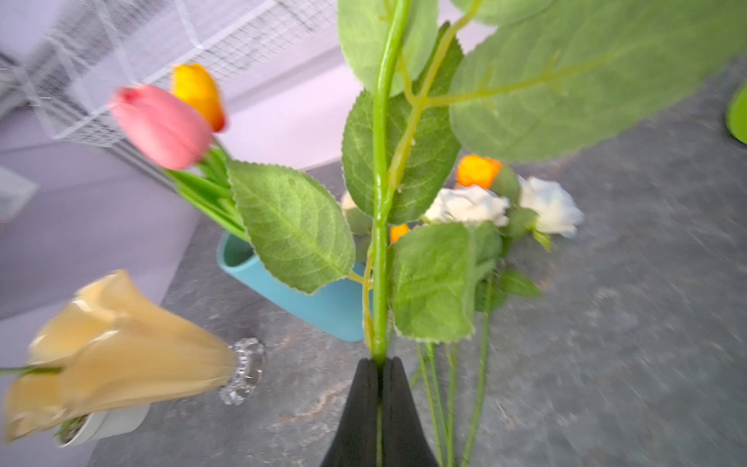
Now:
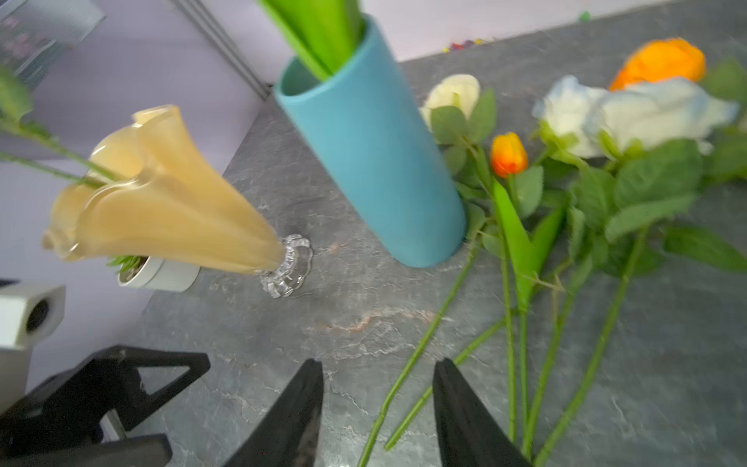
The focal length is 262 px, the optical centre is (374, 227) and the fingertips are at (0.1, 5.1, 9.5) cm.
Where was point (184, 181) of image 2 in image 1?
[143, 320]
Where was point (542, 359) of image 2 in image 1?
[450, 389]
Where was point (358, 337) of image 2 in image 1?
[319, 419]
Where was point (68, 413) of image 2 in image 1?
out of view
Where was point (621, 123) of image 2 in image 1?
[457, 212]
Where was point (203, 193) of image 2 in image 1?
[159, 326]
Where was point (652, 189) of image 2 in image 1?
[482, 253]
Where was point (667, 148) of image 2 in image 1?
[481, 227]
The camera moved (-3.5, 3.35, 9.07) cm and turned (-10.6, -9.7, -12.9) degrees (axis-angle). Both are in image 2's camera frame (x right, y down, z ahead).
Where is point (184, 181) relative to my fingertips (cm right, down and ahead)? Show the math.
Same point in image 1: (143, 320)
Lens distortion: small, but non-square pixels can throw off triangulation
Depth by eye ≈ 21.8 cm
Right of the camera ≈ -15.9 cm
Down from the camera ≈ -3.6 cm
Offset = (right, down, depth) − fingertips = (-15.9, -3.6, 21.8) − (0.1, 5.1, 9.5) = (-16.0, -8.7, 12.3) cm
Between the fingers? no
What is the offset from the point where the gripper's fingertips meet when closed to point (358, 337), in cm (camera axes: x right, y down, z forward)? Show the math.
Same point in image 1: (319, 419)
Lens distortion: small, but non-square pixels can throw off triangulation
Depth by eye ≈ 29.6 cm
Right of the camera ≈ -1.8 cm
Down from the camera ≈ 11.6 cm
Offset = (right, down, depth) − fingertips = (-1.8, 11.6, 29.6) − (0.1, 5.1, 9.5) = (-1.9, 6.5, 20.1) cm
Between the fingers? no
